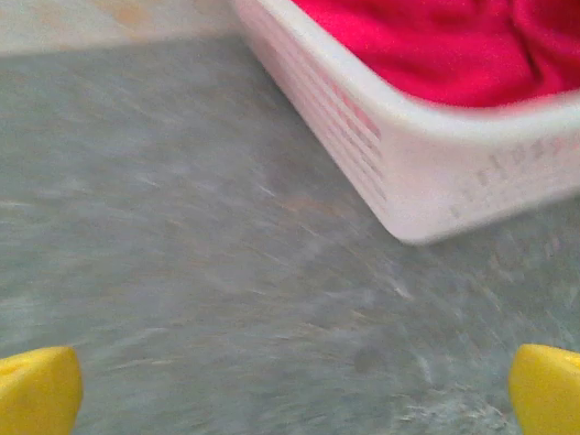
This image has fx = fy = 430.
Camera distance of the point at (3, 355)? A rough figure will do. 20cm from the camera.
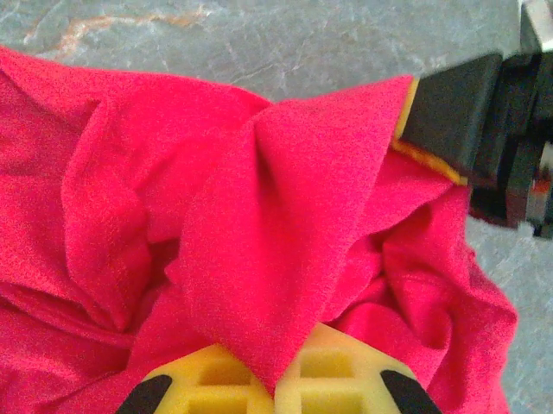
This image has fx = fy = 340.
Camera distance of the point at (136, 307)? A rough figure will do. 17cm from the camera.
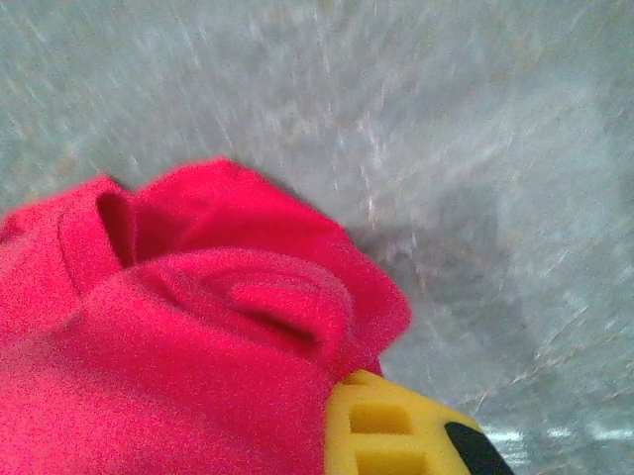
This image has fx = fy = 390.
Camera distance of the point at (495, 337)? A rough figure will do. 20cm from the camera.
